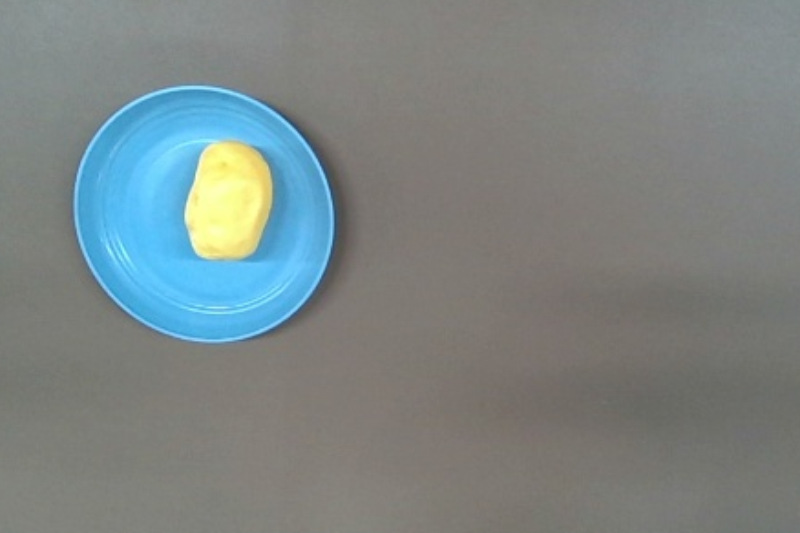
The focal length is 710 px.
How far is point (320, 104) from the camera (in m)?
0.54
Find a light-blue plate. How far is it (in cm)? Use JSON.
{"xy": [136, 174], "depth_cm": 54.9}
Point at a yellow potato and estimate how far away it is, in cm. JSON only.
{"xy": [229, 198], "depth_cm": 50.8}
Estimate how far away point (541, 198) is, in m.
0.56
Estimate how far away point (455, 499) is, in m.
0.63
